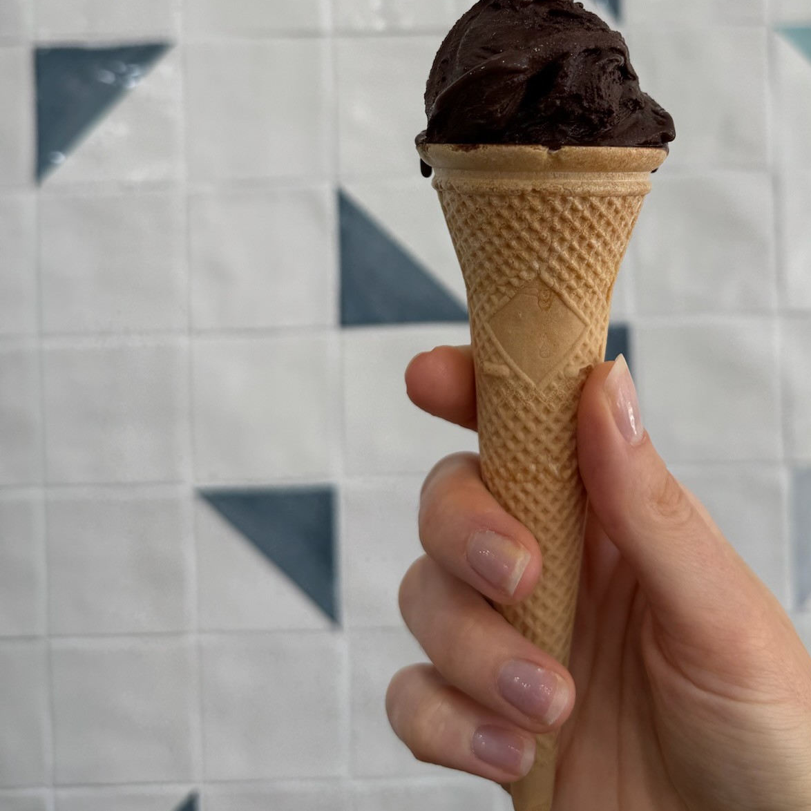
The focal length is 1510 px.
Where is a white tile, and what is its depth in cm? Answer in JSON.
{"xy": [266, 406], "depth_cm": 104.6}
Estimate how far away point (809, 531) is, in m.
1.050
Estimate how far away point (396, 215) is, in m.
1.047
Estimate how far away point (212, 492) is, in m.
1.047
